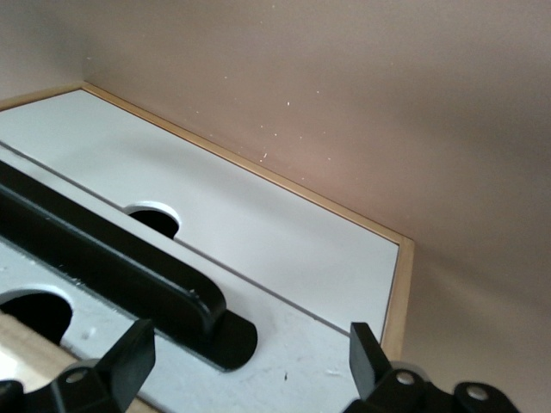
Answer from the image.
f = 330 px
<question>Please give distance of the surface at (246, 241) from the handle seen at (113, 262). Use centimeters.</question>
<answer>8.9</answer>
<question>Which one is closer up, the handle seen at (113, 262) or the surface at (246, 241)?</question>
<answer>handle seen at (113, 262)</answer>
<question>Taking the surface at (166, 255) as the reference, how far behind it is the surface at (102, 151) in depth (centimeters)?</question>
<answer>9.8</answer>
